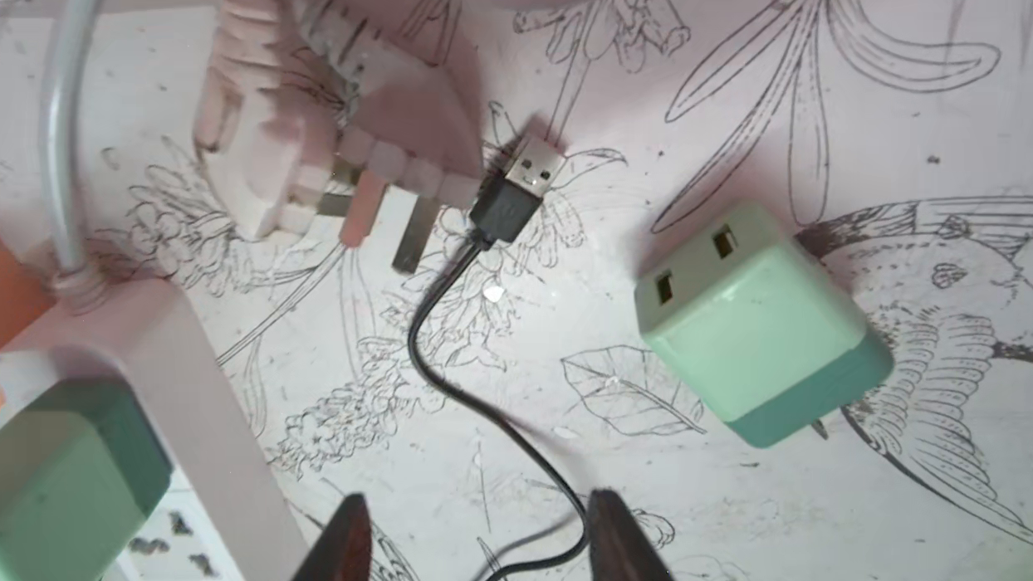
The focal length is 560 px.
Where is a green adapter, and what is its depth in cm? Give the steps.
Location: (750, 324)
Opposite edges: (694, 391), (825, 272)
Span in pixels = sqrt((825 - 694)^2 + (391 - 272)^2) = 177 px
Real span ≈ 4.0 cm
Depth = focal length * real span / span in pixels = 560 * 4.0 / 177 = 12.7 cm
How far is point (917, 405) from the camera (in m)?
0.16
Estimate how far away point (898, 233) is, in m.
0.14
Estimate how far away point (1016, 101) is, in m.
0.13
